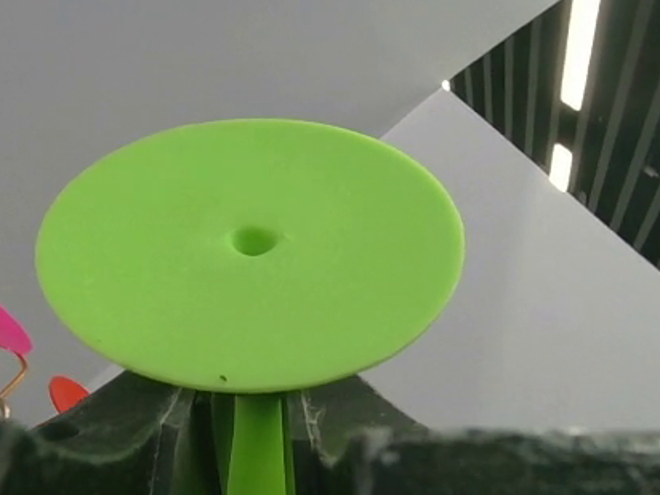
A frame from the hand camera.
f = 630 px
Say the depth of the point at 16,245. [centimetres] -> Close to 72.7 centimetres.
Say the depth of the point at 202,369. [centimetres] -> Close to 8.7 centimetres.
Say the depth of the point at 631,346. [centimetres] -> Close to 88.3 centimetres.
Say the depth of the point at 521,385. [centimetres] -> Close to 87.8 centimetres.
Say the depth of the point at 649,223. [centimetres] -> Close to 330.4 centimetres.
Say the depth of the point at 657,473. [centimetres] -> Close to 3.5 centimetres.
